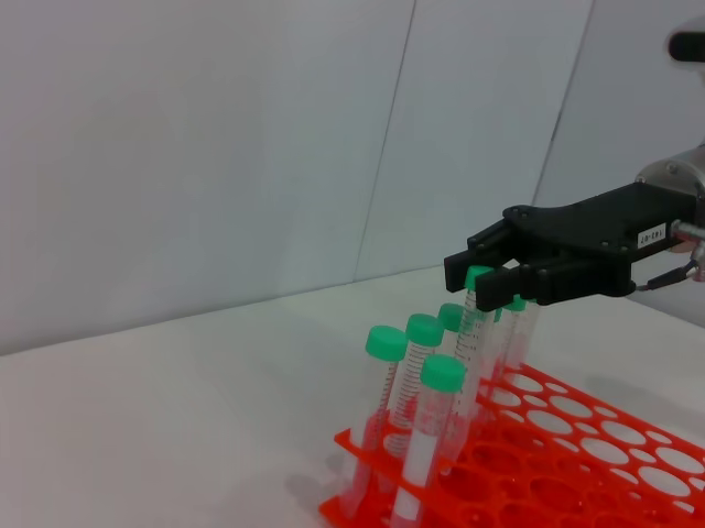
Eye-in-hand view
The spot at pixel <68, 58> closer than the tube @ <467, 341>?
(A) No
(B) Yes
(A) No
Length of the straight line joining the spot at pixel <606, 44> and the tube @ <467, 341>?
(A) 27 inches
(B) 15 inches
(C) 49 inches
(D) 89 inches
(A) 27 inches
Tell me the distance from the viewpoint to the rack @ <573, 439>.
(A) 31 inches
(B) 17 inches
(B) 17 inches
